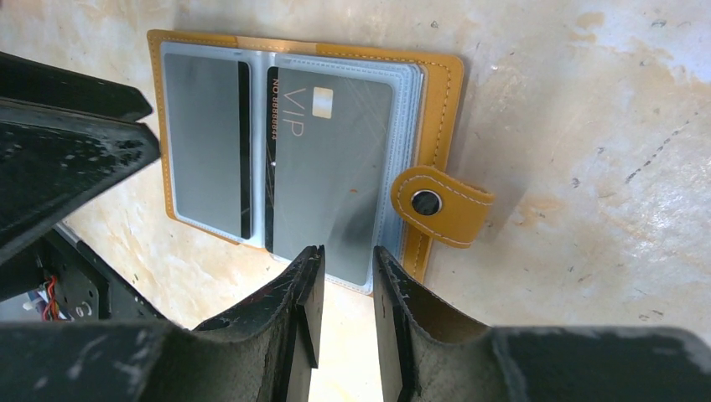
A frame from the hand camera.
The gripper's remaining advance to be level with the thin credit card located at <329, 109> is four centimetres.
